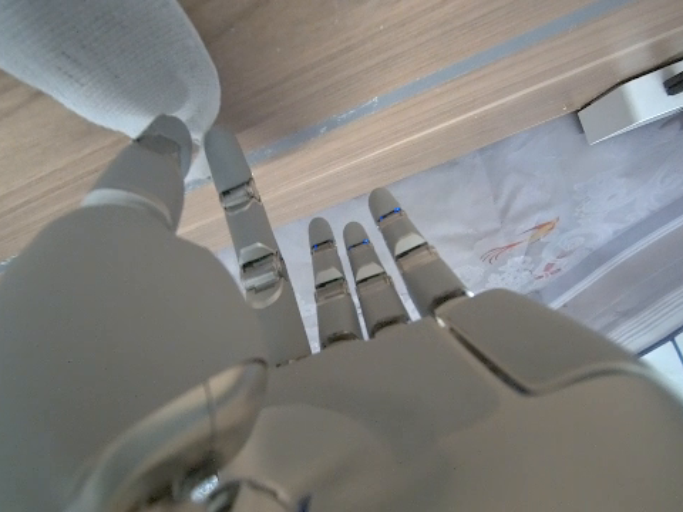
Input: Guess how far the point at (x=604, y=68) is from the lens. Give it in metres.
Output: around 0.330 metres
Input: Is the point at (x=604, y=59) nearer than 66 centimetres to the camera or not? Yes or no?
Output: yes
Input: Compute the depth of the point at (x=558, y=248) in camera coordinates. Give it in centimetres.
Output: around 47.4 centimetres
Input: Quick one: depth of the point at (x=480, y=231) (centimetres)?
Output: around 47.2 centimetres
